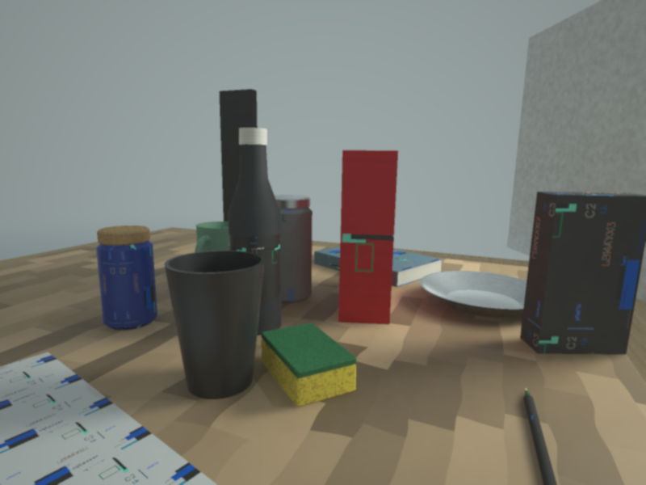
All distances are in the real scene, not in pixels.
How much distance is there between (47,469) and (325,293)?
1.328ft

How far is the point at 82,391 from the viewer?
347mm

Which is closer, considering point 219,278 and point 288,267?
point 219,278

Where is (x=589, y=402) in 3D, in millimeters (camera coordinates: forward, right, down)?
(343, 226, 135)

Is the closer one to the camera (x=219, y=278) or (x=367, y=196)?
(x=219, y=278)

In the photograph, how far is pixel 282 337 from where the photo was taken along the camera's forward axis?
0.385 m

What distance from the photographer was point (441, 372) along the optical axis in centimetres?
38.9

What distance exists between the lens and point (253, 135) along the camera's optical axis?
43.5 centimetres

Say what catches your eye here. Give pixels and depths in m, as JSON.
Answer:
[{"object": "bottle", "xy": [257, 222], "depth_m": 0.440}, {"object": "jar", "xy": [295, 247], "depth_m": 0.552}, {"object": "box", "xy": [367, 235], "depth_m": 0.482}, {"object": "cup", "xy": [216, 318], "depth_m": 0.317}]

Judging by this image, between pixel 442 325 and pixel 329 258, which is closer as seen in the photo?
pixel 442 325

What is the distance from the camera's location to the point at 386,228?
1.569 feet

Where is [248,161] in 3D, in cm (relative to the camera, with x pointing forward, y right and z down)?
(44.1, -8.1, -8.8)

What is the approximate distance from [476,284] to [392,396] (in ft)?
1.153

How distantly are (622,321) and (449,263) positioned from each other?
0.401m

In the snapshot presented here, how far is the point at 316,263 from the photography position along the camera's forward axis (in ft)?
2.595

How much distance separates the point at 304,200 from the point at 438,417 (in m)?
0.324

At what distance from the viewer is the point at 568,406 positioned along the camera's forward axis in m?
0.336

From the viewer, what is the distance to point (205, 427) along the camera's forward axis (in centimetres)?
30.3
